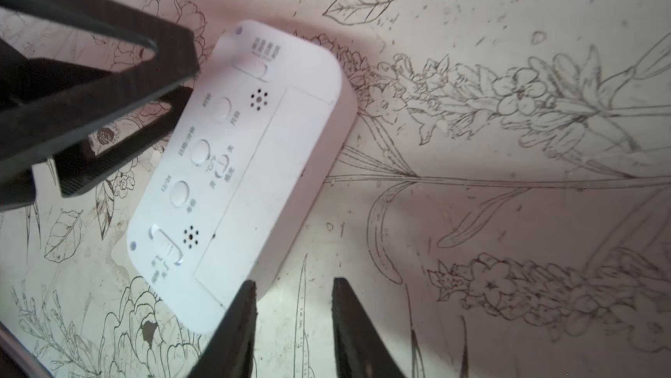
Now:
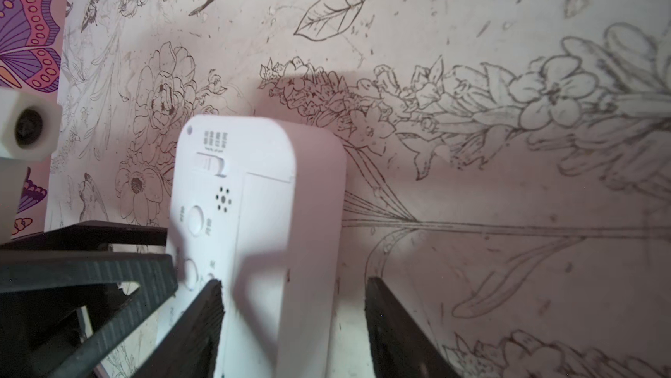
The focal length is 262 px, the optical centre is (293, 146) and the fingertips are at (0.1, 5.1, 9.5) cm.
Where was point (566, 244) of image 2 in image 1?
[518, 192]
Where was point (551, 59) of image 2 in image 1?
[521, 69]
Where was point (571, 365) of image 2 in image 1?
[515, 273]
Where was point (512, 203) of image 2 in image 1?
[487, 164]
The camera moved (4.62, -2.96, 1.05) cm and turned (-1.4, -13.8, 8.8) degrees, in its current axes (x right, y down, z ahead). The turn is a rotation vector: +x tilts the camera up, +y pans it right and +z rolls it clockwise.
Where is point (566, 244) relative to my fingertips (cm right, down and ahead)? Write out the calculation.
In image 1: (518, 192)
Lens distortion: small
With the camera's turn undone = (518, 192) rotated by (1.4, 13.8, -8.8) degrees = (665, 147)
Parallax in x = 665 − 566 = 99 px
Pixels from centre = 665 − 293 = 372 px
Depth = (focal length × move right − pixels from centre × move ahead) / parallax = (262 × 4.62 − 372 × 1.05) / 99 = (1210.44 − 390.6) / 99 = 819.84 / 99 = 8.3 cm
Right of the camera ≈ 8.7 cm
Down from the camera ≈ 2.9 cm
From the fingertips = (right, down, depth) − fingertips = (8.7, 2.9, 8.3) − (0.1, 5.1, 9.5) = (8.6, -2.2, -1.2) cm
Between the fingers? no
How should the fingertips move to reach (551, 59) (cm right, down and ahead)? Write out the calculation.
In image 1: (521, 69)
Lens distortion: small
With the camera's turn undone = (521, 69) rotated by (1.4, 13.8, -8.8) degrees = (646, -13)
Parallax in x = 646 − 551 = 95 px
Pixels from centre = 646 − 293 = 353 px
Depth = (focal length × move right − pixels from centre × move ahead) / parallax = (262 × 4.62 − 353 × 1.05) / 95 = (1210.44 − 370.65) / 95 = 839.79 / 95 = 8.8 cm
Right of the camera ≈ 8.8 cm
Down from the camera ≈ -2.7 cm
From the fingertips = (right, down, depth) − fingertips = (8.8, -2.7, 8.8) − (0.1, 5.1, 9.5) = (8.7, -7.8, -0.7) cm
Between the fingers? no
